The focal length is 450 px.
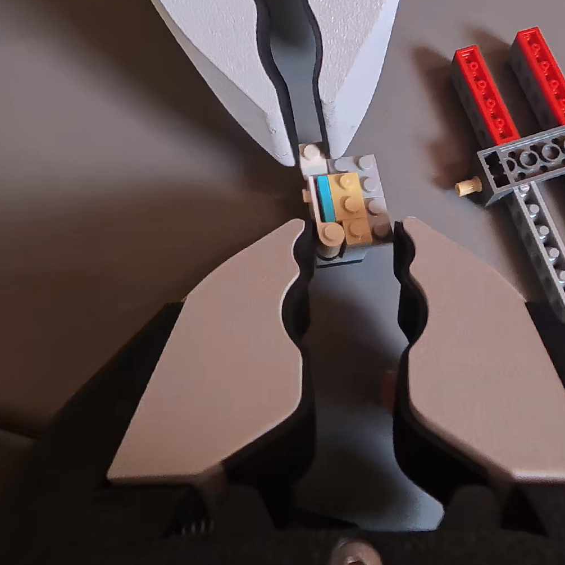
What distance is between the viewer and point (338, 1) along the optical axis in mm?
107

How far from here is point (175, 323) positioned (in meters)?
0.094

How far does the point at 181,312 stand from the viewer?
9.7 cm

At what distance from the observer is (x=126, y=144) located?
182mm

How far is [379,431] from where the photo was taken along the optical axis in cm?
14.5

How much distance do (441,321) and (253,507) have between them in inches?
1.87

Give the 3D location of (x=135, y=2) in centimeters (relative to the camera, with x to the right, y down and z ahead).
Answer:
(-5.9, -11.8, 19.5)

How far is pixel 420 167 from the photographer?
159 mm

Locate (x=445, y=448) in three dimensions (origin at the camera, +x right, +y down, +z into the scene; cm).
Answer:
(2.5, 2.4, 6.6)

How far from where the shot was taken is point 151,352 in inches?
3.48

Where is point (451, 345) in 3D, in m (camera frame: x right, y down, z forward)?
(0.032, 0.012, 0.081)

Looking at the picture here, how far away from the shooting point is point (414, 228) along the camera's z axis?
0.114m

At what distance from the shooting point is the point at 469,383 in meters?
0.073
